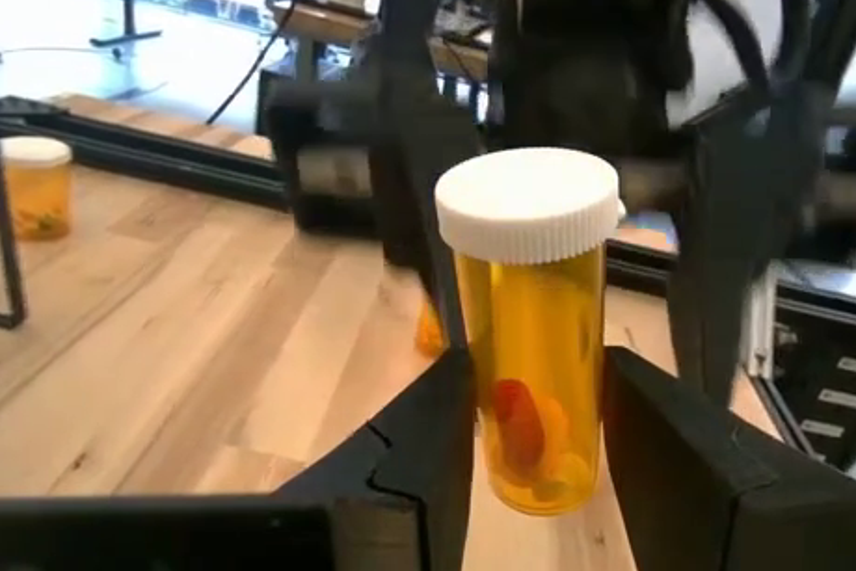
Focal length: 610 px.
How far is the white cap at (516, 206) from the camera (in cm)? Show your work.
True size ≈ 2.5 cm
Edge pixels: (437, 214), (618, 198)
Apparent size = √((618 - 437)² + (214 - 198)²) = 182 px
Depth = focal length · true size / apparent size = 610 · 2.5 / 182 = 8.4 cm
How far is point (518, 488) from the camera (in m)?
0.10
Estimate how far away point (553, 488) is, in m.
0.10
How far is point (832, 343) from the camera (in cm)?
60.9
